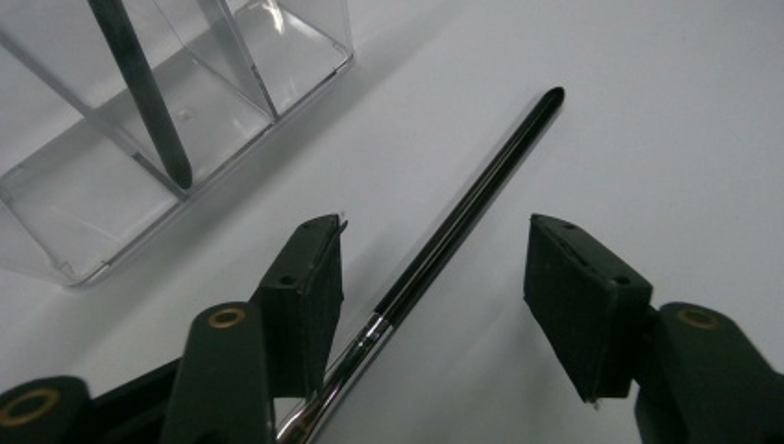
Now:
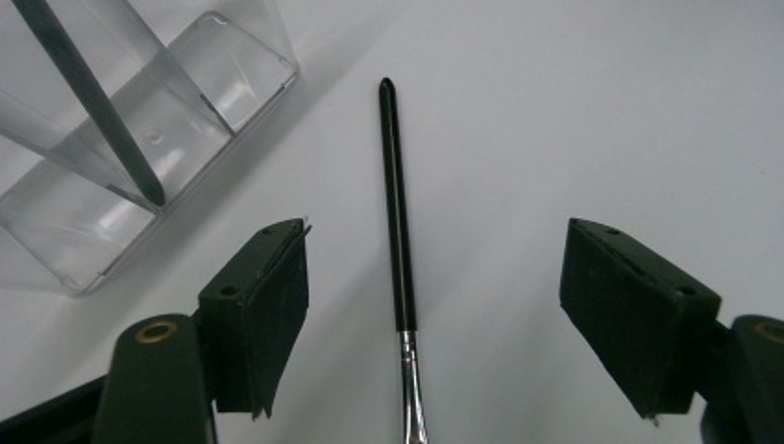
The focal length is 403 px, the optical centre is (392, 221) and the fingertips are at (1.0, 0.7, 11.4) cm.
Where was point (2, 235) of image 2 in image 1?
[4, 213]
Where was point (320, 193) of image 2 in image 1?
[370, 187]
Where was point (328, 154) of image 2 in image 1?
[381, 145]
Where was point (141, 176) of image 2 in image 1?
[170, 155]
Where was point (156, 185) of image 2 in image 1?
[185, 166]
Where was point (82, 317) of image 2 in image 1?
[78, 312]
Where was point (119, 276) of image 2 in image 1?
[126, 267]
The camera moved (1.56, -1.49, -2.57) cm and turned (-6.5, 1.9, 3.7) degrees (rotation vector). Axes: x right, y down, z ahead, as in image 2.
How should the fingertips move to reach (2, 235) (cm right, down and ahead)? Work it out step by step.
Match in image 1: (4, 213)
Lens distortion: small
With the camera's turn undone = (4, 213) rotated by (6.5, -1.9, -3.7) degrees = (-26, 193)
Parallax in y = 193 − 235 = -42 px
Pixels from centre = 193 − 221 = -28 px
Depth = (focal length × move down − pixels from centre × move ahead) ÷ parallax = (403 × (-1.49) − (-28) × (-2.57)) ÷ (-42) = (-600.47 − 71.96) ÷ (-42) = -672.43 ÷ (-42) = 16.0 cm
Right of the camera ≈ -15.7 cm
Down from the camera ≈ 0.6 cm
Offset = (right, down, depth) − fingertips = (-15.7, 0.6, 16.0) − (1.0, 0.7, 11.4) = (-16.7, -0.1, 4.6) cm
Between the fingers? no
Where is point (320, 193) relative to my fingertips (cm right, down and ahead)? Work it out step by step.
Match in image 1: (370, 187)
Lens distortion: small
With the camera's turn undone = (370, 187) rotated by (6.5, -1.9, -3.7) degrees = (352, 142)
Parallax in y = 142 − 193 = -51 px
Pixels from centre = 142 − 221 = -79 px
Depth = (focal length × move down − pixels from centre × move ahead) ÷ parallax = (403 × (-1.49) − (-79) × (-2.57)) ÷ (-51) = (-600.47 − 203.03) ÷ (-51) = -803.5 ÷ (-51) = 15.8 cm
Right of the camera = (x − centre x) × depth ÷ focal length = (320 − 392) × 15.8 ÷ 403 = -2.8 cm
Down from the camera = (y − centre y) × depth ÷ focal length = (193 − 221) × 15.8 ÷ 403 = -1.1 cm
Offset = (right, down, depth) − fingertips = (-2.8, -1.1, 15.8) − (1.0, 0.7, 11.4) = (-3.8, -1.8, 4.4) cm
Between the fingers? no
